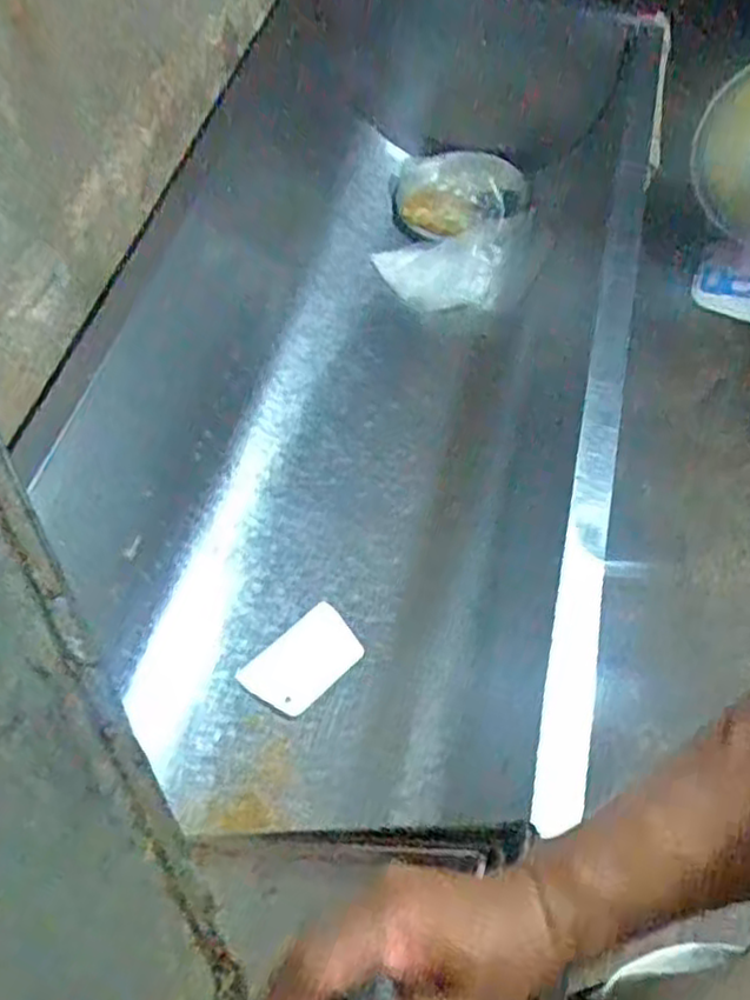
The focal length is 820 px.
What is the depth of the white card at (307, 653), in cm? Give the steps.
Endpoints: (256, 698), (346, 622)
Actual size ~ 13.2 cm
Size in pixels = sqrt((346 - 256)**2 + (698 - 622)**2) = 118 px
Distance = focal length * actual size / size in pixels = 820 * 13.2 / 118 = 91.7 cm
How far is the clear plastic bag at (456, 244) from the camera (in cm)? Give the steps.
Endpoints: (453, 150), (453, 309)
Actual size ~ 23.5 cm
Size in pixels = 309 - 150 = 159 px
Distance = focal length * actual size / size in pixels = 820 * 23.5 / 159 = 121.2 cm
